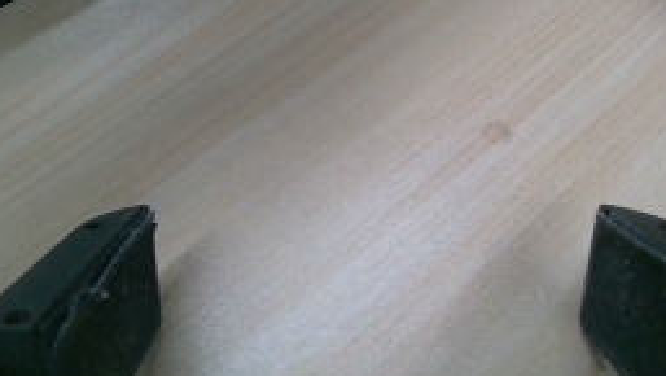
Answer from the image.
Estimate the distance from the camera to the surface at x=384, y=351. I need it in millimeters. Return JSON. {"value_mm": 100}
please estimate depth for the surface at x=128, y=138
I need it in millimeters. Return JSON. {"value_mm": 121}
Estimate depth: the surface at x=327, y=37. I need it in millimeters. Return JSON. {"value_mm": 137}
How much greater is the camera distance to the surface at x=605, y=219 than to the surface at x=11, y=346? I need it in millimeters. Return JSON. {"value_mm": 24}
